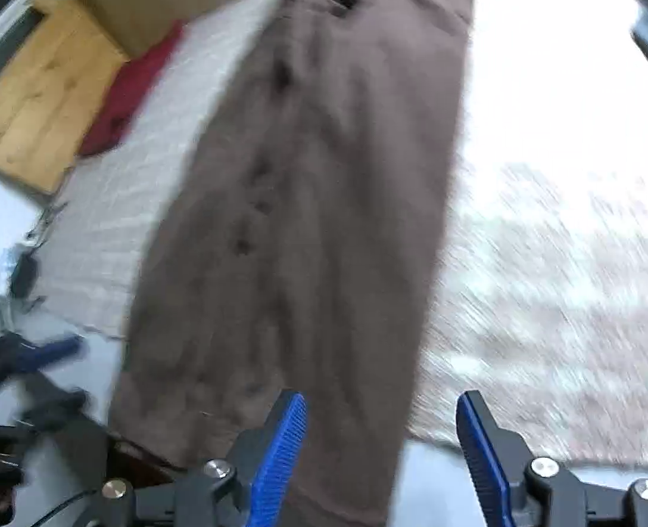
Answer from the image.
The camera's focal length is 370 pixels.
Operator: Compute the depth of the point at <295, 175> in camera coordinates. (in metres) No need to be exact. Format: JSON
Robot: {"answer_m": 0.23}
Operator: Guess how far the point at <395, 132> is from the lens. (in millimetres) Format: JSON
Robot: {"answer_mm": 204}
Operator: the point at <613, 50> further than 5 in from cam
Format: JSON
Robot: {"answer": true}
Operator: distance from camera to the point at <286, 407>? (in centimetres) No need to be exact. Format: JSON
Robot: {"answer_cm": 10}
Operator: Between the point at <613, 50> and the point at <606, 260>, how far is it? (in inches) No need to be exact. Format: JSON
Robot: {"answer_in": 7}
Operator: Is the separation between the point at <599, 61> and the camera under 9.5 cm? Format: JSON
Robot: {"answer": false}
